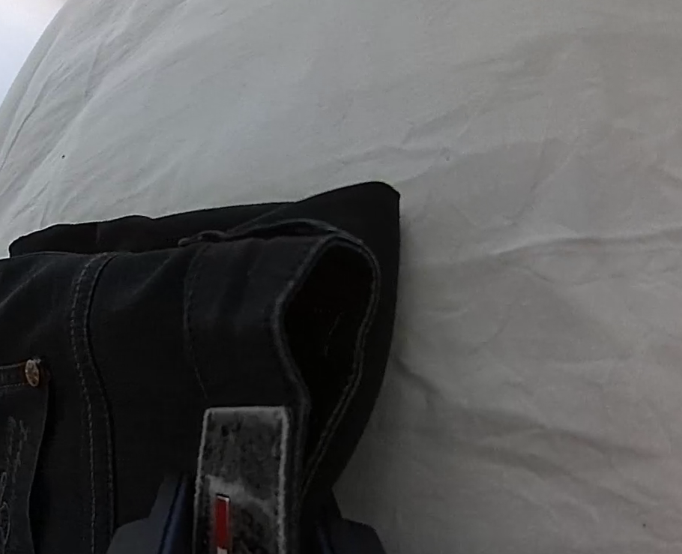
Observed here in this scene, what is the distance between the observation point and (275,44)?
0.226m

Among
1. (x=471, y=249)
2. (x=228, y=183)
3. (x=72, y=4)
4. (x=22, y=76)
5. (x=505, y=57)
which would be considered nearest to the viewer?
(x=471, y=249)

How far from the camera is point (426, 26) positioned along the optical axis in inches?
7.29

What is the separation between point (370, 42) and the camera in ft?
0.637

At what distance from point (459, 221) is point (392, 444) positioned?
6.9 centimetres

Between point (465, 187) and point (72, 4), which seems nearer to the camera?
point (465, 187)

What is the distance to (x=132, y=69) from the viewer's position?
0.982 feet

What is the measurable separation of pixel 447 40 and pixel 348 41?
49mm

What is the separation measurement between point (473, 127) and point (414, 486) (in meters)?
0.116

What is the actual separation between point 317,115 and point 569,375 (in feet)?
0.446

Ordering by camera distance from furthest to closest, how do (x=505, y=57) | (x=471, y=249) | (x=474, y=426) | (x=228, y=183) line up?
(x=228, y=183) → (x=505, y=57) → (x=471, y=249) → (x=474, y=426)

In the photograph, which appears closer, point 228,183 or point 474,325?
point 474,325

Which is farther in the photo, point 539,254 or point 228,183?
point 228,183

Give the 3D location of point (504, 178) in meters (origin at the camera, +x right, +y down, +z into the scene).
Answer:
(0.053, -0.033, 0.139)

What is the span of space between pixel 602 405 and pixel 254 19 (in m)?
0.267

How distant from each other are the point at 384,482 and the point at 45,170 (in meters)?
0.324

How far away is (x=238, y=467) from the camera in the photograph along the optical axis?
9.7cm

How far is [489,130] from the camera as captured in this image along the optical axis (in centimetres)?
14.9

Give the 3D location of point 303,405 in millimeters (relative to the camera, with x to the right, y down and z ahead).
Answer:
(-8, 27, 94)

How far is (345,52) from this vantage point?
0.647ft

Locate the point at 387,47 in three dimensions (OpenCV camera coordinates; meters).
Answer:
(0.025, -0.103, 0.188)

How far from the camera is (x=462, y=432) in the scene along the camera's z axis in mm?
112

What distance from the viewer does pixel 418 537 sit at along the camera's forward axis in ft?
0.338
